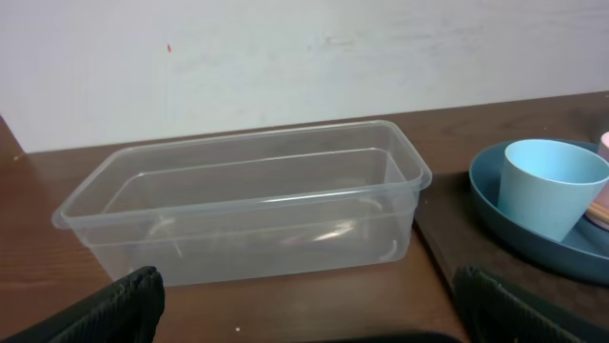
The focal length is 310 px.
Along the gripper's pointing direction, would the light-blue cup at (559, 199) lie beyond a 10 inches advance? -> No
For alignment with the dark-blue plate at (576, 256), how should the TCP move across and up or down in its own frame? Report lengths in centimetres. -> It's 20.7 centimetres right and 8.9 centimetres down.
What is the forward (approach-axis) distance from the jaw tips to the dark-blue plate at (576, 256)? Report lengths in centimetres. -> 11.2 centimetres or so.
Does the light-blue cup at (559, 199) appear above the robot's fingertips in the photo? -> Yes.
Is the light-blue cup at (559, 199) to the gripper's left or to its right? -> Hmm, right.
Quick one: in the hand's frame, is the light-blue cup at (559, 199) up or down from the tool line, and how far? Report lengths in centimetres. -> Go 5.6 centimetres down.
